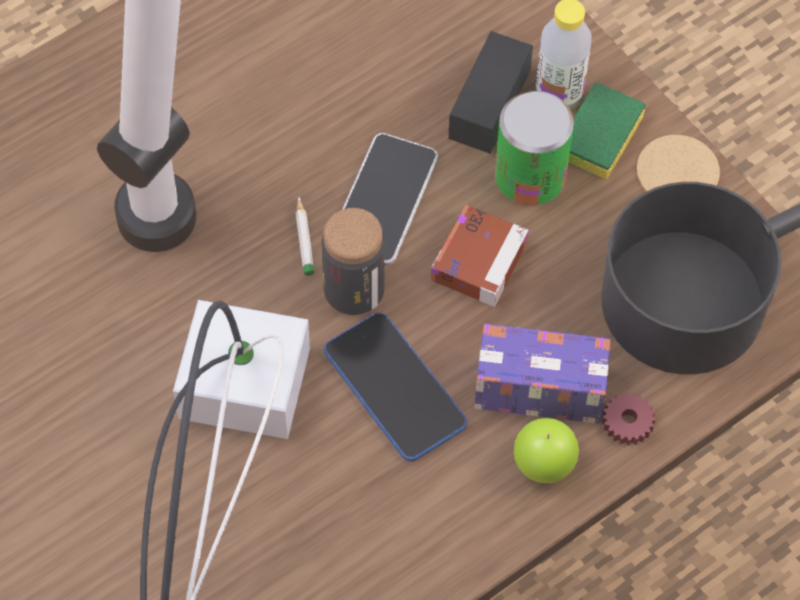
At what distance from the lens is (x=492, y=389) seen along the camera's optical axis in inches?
83.51

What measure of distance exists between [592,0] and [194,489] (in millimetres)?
1369

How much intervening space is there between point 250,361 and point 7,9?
50.60 inches

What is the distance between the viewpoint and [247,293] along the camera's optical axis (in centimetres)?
222.4

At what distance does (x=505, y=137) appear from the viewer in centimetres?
219.0

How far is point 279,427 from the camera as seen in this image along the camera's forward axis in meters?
2.12

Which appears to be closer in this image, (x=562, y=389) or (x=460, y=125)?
(x=562, y=389)

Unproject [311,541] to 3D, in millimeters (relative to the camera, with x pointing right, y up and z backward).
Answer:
(-85, -231, -2095)

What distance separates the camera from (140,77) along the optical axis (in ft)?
6.47

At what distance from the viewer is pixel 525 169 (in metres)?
2.21

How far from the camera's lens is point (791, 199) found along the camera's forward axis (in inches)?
121.12

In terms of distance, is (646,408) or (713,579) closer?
(646,408)

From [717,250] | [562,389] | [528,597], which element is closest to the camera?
[562,389]

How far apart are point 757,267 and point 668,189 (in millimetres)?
126

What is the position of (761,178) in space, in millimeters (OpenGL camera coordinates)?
(510, 171, -3093)

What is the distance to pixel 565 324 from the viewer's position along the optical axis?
2.21 m

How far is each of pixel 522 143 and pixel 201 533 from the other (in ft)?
1.76
